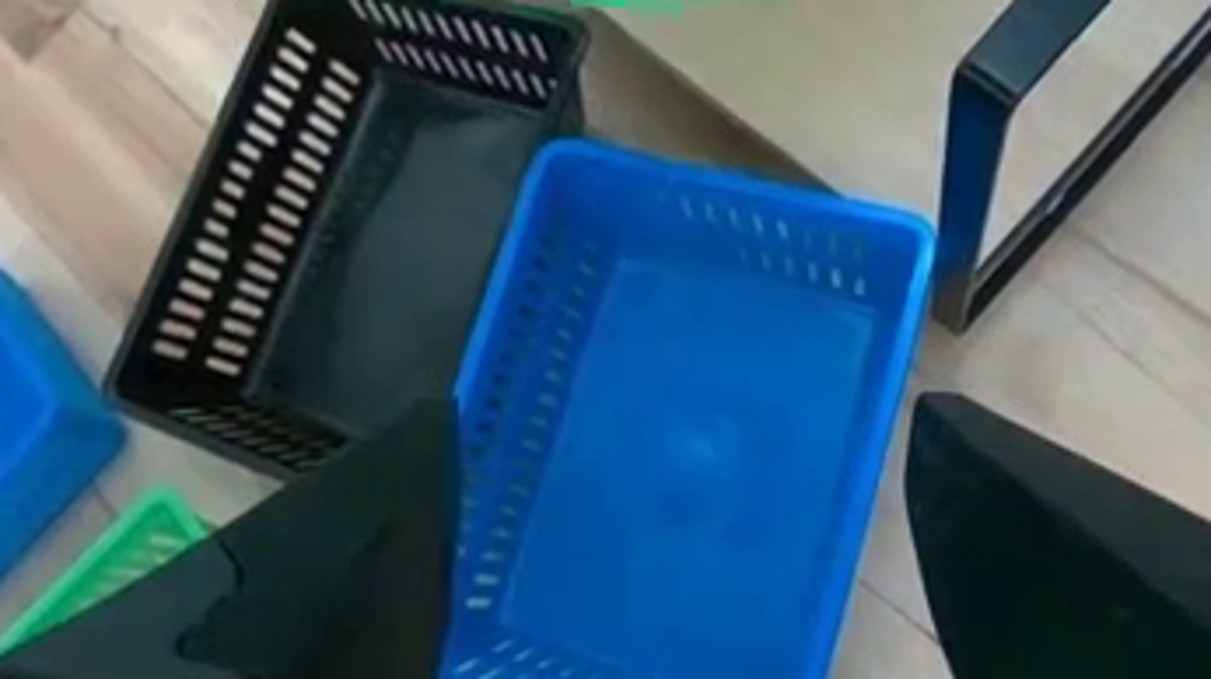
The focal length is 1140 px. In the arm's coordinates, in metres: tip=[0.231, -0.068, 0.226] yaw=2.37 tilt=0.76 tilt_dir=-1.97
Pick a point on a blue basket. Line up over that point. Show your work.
Blue basket: pixel (673, 456)
Going straight down, the gripper lands at: (873, 565)
Offset right in the image ≈ -0.062 m
Offset up in the image ≈ 0.036 m
Image right, in the arm's axes = (cos(yaw), sin(yaw)) = (cos(2.37), sin(2.37)) = (-0.717, 0.697)
Image up, in the arm's axes = (-sin(yaw), cos(yaw)) = (-0.697, -0.717)
Move = offset right × image right + offset up × image up = -0.062 × (-0.717, 0.697) + 0.036 × (-0.697, -0.717) = (0.019, -0.069) m
New position = tip + move = (0.231, -0.068) + (0.019, -0.069) = (0.250, -0.137) m
Distance to move = √(0.019² + (-0.069)²) = 0.072 m
Lined up to begin with (within 0.02 m)? 0.072 ≥ 0.02, so no
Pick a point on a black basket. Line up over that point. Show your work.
Black basket: pixel (369, 215)
Going straight down, the gripper lands at: (873, 565)
Offset right in the image ≈ -0.170 m
Offset up in the image ≈ 0.126 m
Image right, in the arm's axes = (cos(yaw), sin(yaw)) = (cos(2.37), sin(2.37)) = (-0.717, 0.697)
Image up, in the arm's axes = (-sin(yaw), cos(yaw)) = (-0.697, -0.717)
Move = offset right × image right + offset up × image up = -0.170 × (-0.717, 0.697) + 0.126 × (-0.697, -0.717) = (0.034, -0.209) m
New position = tip + move = (0.231, -0.068) + (0.034, -0.209) = (0.265, -0.277) m
Distance to move = √(0.034² + (-0.209)²) = 0.212 m
Lined up to begin with (within 0.02 m)? 0.212 ≥ 0.02, so no
